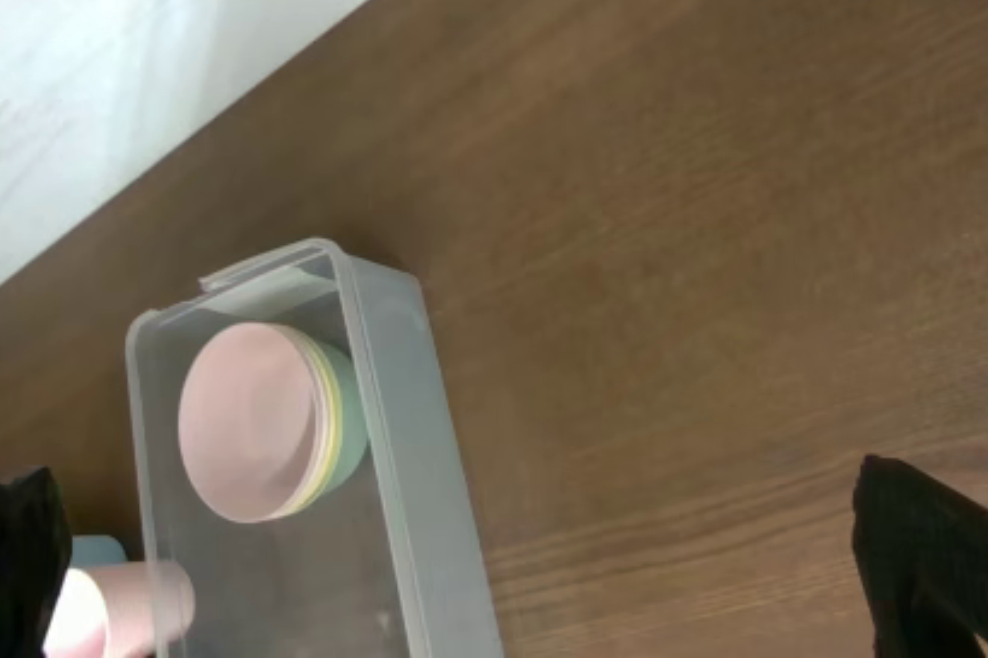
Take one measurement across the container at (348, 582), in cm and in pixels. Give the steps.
Real size: about 20.4 cm
Edges: (139, 480), (454, 442)
Size in pixels = sqrt((454 - 139)^2 + (480 - 442)^2) = 317 px
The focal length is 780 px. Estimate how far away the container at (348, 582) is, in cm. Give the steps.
Distance from the camera = focal length * real size / size in pixels = 780 * 20.4 / 317 = 50.2 cm
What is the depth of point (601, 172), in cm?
45.8
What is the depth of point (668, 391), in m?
0.418
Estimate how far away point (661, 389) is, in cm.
42.1
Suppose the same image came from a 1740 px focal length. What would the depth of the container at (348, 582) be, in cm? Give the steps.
Distance from the camera = focal length * real size / size in pixels = 1740 * 20.4 / 317 = 112.0 cm
